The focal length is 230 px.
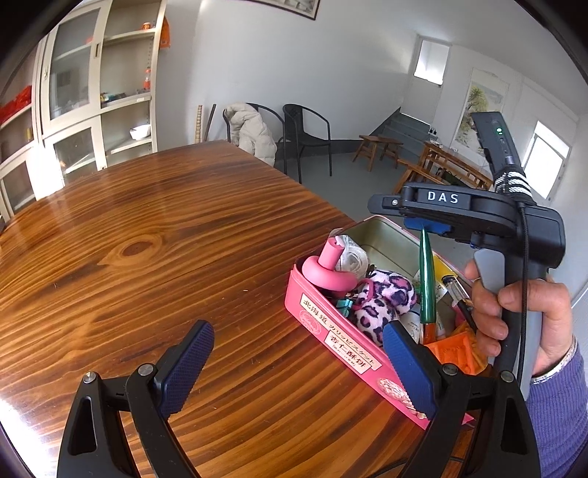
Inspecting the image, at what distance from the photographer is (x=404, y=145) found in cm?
358.1

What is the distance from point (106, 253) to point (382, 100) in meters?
4.456

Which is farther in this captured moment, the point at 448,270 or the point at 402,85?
the point at 402,85

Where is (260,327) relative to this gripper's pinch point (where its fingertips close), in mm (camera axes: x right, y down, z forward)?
(-39, 38, 101)

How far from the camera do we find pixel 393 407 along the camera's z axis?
0.180 metres

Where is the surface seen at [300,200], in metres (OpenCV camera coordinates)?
(0.007, -0.112, 0.430)

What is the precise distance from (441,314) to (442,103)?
16.685 feet

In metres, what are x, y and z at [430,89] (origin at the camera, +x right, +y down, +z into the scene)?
(2.721, -3.452, 3.056)

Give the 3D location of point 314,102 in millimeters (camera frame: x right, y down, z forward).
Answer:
(212, -1945, 2333)

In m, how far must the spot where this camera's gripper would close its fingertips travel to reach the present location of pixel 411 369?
0.073

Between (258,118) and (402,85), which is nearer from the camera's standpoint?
(258,118)

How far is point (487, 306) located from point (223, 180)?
49.1 centimetres

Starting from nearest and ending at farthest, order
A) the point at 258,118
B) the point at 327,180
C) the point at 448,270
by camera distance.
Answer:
the point at 448,270, the point at 258,118, the point at 327,180

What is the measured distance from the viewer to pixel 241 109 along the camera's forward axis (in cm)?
153.1

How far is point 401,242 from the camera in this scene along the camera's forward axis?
0.306 m

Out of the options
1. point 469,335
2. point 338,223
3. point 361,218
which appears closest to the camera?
point 469,335

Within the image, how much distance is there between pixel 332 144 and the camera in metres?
3.066

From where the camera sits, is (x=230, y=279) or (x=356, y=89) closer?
(x=230, y=279)

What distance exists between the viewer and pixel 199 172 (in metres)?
0.468

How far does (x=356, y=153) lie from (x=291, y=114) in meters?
1.473

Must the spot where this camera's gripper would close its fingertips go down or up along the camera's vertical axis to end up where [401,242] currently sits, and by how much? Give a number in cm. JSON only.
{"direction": "up", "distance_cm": 5.9}

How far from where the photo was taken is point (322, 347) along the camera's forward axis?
22.5 cm

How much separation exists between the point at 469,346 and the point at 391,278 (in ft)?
0.373

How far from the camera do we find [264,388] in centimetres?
18.5

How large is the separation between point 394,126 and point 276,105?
3051 mm

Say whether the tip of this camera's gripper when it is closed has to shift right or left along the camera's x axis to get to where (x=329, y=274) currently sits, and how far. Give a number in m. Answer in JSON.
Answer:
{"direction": "right", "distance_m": 0.029}

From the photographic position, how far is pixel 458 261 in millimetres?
1871
